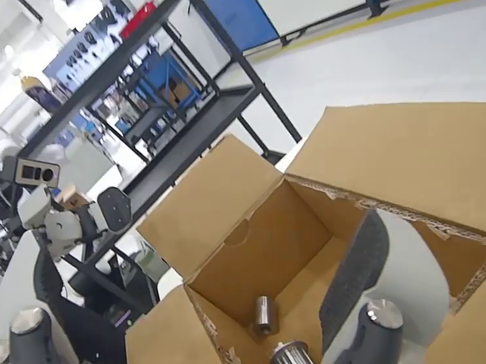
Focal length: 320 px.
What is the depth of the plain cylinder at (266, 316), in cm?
47.6
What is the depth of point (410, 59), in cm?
188.0
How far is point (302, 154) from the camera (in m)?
0.471
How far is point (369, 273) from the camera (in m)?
0.082
